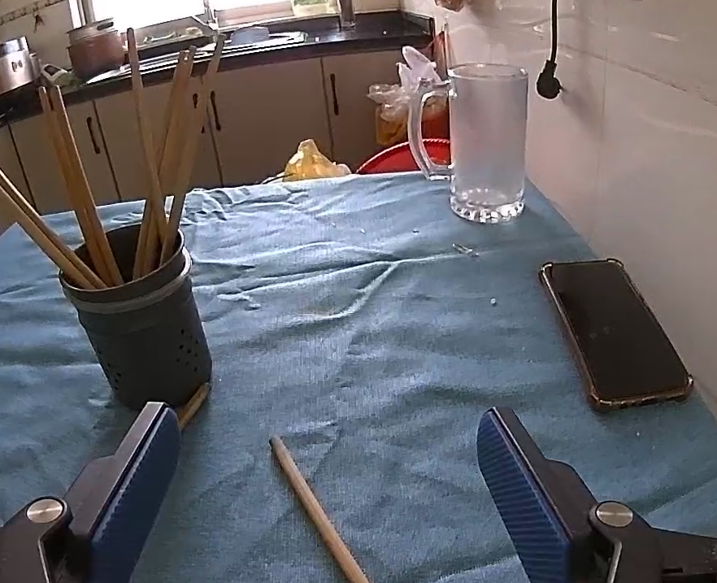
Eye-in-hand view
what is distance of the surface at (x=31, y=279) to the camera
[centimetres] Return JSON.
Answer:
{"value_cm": 46.3}
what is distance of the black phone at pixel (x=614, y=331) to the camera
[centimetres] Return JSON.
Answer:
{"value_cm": 33.2}
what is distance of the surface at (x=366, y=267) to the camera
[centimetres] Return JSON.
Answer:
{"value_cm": 43.7}
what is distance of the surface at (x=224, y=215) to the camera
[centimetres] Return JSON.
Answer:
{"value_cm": 55.5}
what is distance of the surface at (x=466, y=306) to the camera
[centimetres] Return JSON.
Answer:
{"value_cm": 38.6}
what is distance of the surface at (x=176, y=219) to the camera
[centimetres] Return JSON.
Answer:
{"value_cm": 29.1}
